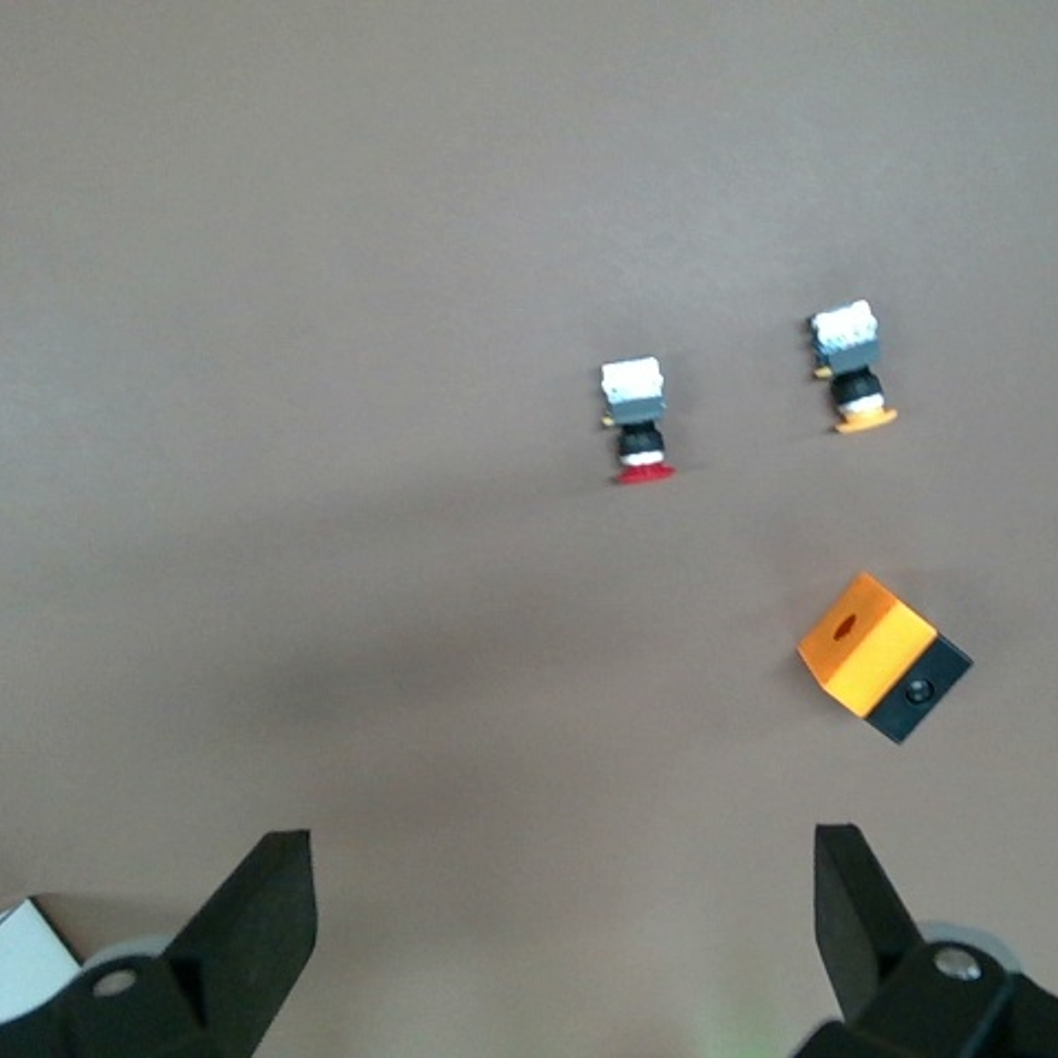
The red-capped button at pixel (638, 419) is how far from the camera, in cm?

I'd estimate 53.9 cm.

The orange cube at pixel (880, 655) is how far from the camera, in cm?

I'd estimate 51.9 cm.

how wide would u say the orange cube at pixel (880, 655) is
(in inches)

Best guess: 3.5 in.

